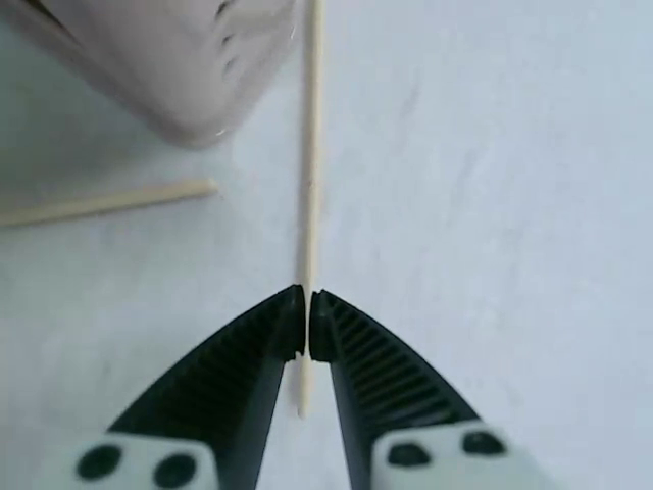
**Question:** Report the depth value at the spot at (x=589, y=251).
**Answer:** The depth is 8.0 in.

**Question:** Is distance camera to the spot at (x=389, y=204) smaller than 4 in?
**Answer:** no

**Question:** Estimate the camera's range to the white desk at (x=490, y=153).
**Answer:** 7.8 in from the camera.

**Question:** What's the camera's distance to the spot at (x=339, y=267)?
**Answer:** The camera is 7.3 in from the spot at (x=339, y=267).

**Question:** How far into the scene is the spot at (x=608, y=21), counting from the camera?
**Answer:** I'd estimate 8.2 in.

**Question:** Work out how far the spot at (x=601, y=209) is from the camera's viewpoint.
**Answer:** The depth is 8.1 in.

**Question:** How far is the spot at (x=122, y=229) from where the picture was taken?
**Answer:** Estimated at 6.8 in.

